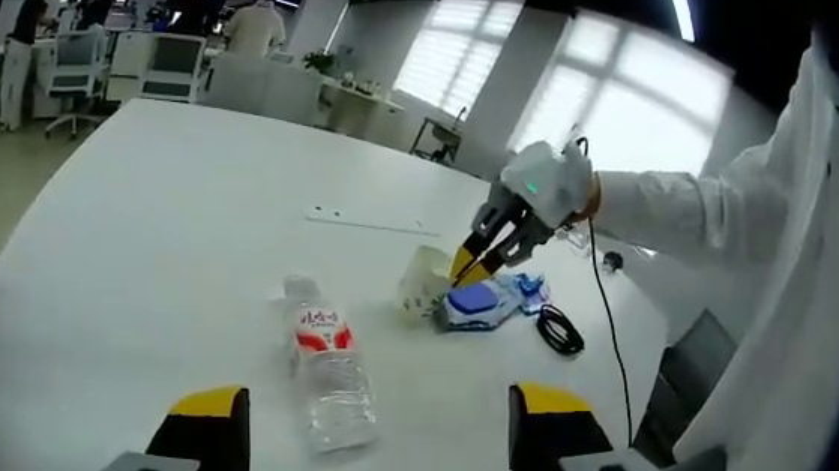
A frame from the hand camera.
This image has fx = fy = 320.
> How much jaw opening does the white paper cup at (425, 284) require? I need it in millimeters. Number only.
49
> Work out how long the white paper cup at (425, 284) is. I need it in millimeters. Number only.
93
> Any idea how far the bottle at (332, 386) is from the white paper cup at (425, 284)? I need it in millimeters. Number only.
173
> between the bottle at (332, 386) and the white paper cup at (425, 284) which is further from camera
white paper cup
